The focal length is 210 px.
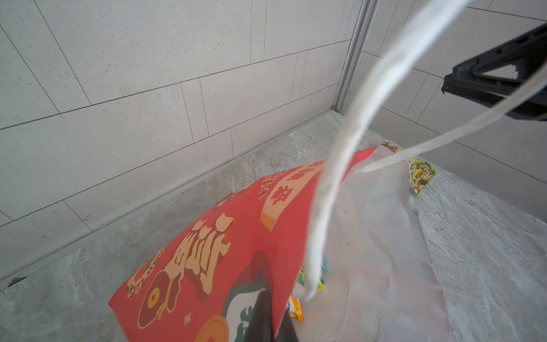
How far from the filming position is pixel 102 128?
0.327 meters

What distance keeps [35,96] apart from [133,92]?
11.0 cm

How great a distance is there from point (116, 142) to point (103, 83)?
0.296 ft

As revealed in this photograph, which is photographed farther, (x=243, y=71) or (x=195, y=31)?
(x=243, y=71)

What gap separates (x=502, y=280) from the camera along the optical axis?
0.387 m

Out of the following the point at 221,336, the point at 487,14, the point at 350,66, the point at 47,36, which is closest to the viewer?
the point at 221,336

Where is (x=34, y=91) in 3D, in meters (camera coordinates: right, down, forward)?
(-0.309, -0.096, 0.264)

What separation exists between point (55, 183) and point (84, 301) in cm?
17.6

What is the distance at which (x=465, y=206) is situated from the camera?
1.613 ft

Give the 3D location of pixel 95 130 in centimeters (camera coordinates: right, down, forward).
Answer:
(-28.2, -5.9, 32.2)

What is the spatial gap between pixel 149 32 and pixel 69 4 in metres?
0.085

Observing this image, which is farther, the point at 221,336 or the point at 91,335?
the point at 91,335

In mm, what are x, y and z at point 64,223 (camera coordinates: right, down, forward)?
(-362, 85, 347)

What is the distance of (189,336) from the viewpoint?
0.107 metres

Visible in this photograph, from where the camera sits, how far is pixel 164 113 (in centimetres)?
38.3

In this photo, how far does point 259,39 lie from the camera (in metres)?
0.444

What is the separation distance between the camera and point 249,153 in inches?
21.60

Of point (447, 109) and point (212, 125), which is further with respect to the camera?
point (447, 109)

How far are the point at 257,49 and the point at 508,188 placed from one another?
759 millimetres

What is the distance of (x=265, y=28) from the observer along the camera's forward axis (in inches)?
17.32

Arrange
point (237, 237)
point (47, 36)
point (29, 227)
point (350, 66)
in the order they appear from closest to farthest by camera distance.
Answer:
point (237, 237)
point (47, 36)
point (29, 227)
point (350, 66)

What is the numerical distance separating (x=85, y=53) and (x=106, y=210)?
0.255 metres

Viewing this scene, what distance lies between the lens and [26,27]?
0.773 feet
